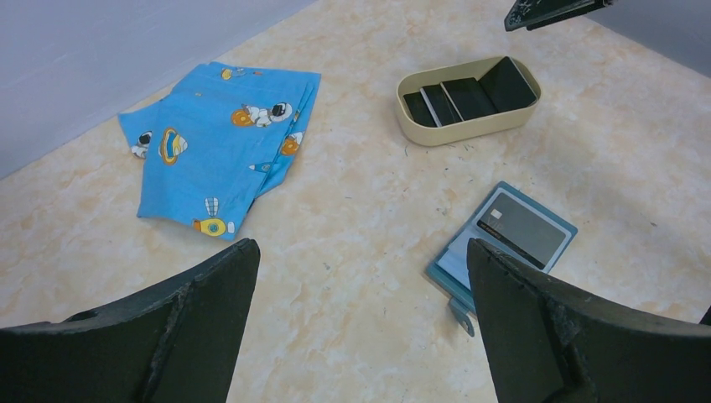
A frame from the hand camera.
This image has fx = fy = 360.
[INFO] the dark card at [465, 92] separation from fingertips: 42.1 centimetres.
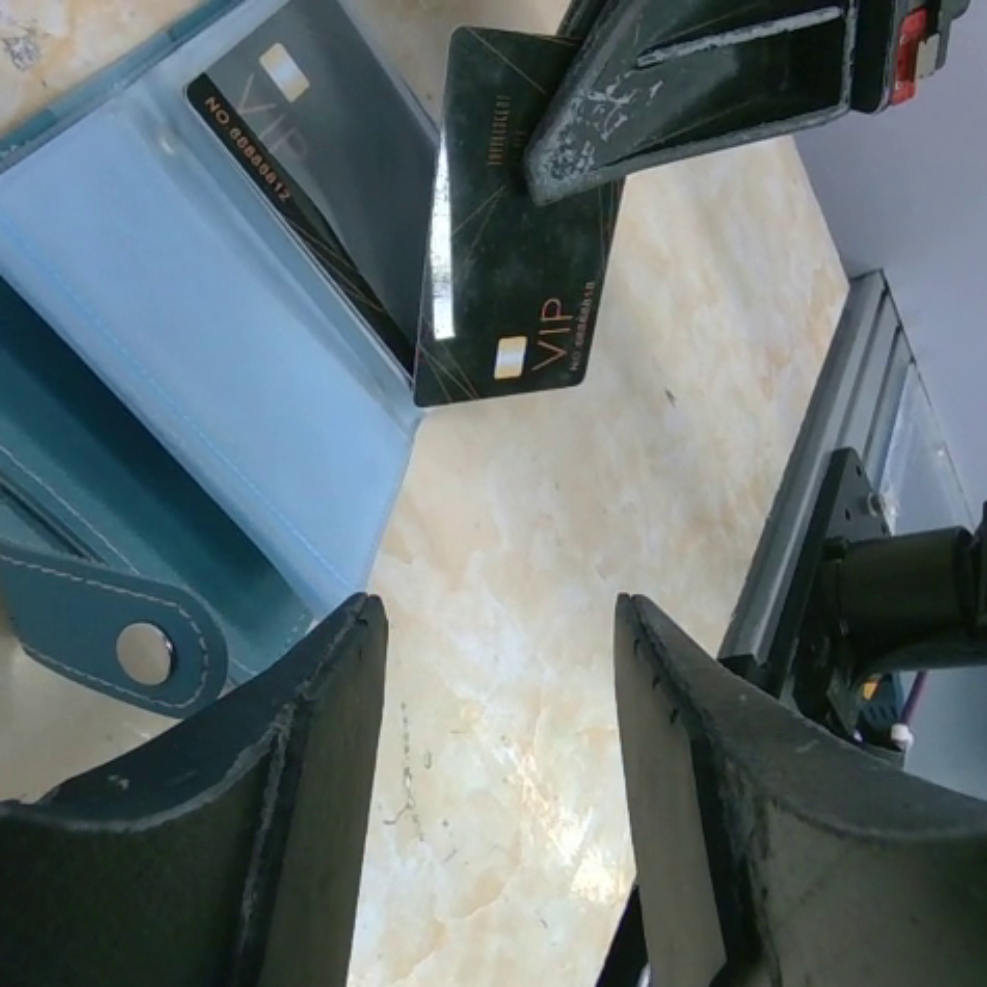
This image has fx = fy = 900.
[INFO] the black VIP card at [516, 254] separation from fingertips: 10.2 centimetres.
